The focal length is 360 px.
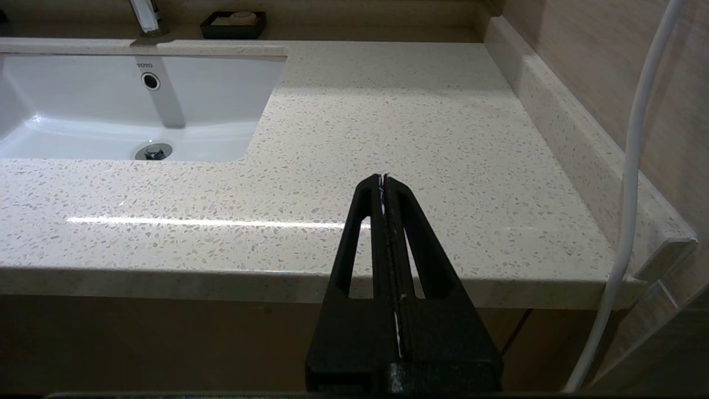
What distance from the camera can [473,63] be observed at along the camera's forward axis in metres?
0.458

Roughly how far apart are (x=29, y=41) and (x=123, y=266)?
0.575m

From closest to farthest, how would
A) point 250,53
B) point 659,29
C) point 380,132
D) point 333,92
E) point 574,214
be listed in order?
1. point 659,29
2. point 574,214
3. point 380,132
4. point 333,92
5. point 250,53

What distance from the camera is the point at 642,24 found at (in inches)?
9.27

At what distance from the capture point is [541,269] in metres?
0.225

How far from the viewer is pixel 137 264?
23.5cm

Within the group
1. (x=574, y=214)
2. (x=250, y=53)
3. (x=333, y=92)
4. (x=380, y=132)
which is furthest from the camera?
(x=250, y=53)

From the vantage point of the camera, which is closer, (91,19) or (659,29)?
(659,29)

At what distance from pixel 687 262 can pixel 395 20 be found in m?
0.508

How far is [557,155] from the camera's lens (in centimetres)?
30.1

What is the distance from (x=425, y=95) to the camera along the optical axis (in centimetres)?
40.0

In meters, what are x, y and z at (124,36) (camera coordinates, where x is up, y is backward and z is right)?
(0.265, -0.571, -0.373)

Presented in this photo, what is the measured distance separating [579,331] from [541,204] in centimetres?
10.1

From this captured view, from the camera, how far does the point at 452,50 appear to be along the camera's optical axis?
492 millimetres

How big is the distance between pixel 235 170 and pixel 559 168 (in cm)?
27.2

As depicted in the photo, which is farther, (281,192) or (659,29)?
(281,192)

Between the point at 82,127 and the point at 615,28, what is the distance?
2.454 ft

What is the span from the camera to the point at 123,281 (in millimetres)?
241

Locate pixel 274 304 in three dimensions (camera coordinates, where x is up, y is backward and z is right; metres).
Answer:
(-0.079, -0.273, -0.063)

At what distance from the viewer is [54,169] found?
0.308 m

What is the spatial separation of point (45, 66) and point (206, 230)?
1.810ft

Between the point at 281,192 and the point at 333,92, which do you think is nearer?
the point at 281,192

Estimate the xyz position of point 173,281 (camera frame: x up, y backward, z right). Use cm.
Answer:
(-5.3, -23.8, -12.2)
